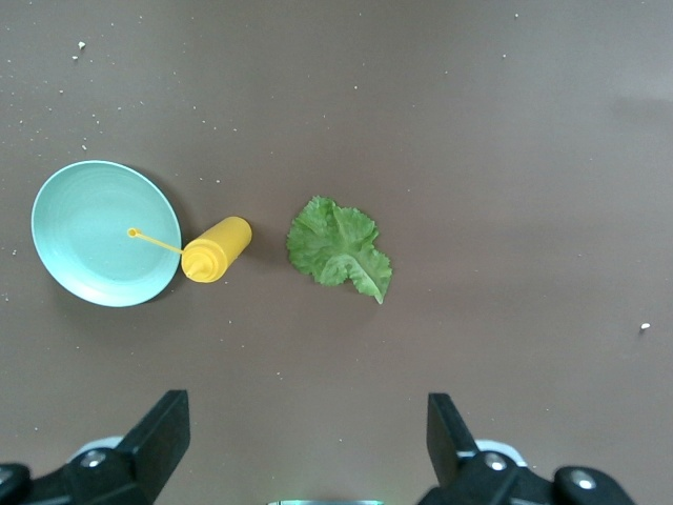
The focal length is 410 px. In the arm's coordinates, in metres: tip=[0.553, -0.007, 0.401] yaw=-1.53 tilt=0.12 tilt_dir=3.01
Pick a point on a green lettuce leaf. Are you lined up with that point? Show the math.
Green lettuce leaf: at (330, 237)
Spot straight below the gripper: (333, 230)
Offset right in the picture ≈ -0.004 m
Offset up in the picture ≈ -0.010 m
Picture right, in the arm's axes = (cos(yaw), sin(yaw)) = (cos(-1.53), sin(-1.53)) = (0.041, -0.999)
Picture up, in the arm's axes = (-sin(yaw), cos(yaw)) = (0.999, 0.041)
Move = offset right × picture right + offset up × picture up = -0.004 × (0.041, -0.999) + (-0.010) × (0.999, 0.041) = (-0.010, 0.004) m
Target = tip + move = (0.553, -0.007) + (-0.010, 0.004) = (0.543, -0.003) m
Distance to move = √((-0.010)² + 0.004²) = 0.011 m
Lined up (within 0.02 m)? 0.011 < 0.02, so yes
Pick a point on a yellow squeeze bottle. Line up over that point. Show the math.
Yellow squeeze bottle: at (208, 255)
Spot straight below the gripper: (333, 230)
Offset right in the picture ≈ -0.124 m
Offset up in the picture ≈ 0.001 m
Picture right, in the arm's axes = (cos(yaw), sin(yaw)) = (cos(-1.53), sin(-1.53)) = (0.041, -0.999)
Picture up, in the arm's axes = (-sin(yaw), cos(yaw)) = (0.999, 0.041)
Move = offset right × picture right + offset up × picture up = -0.124 × (0.041, -0.999) + 0.001 × (0.999, 0.041) = (-0.004, 0.124) m
Target = tip + move = (0.553, -0.007) + (-0.004, 0.124) = (0.549, 0.117) m
Distance to move = √((-0.004)² + 0.124²) = 0.124 m
Lined up before moving (within 0.02 m)? 0.124 ≥ 0.02, so no
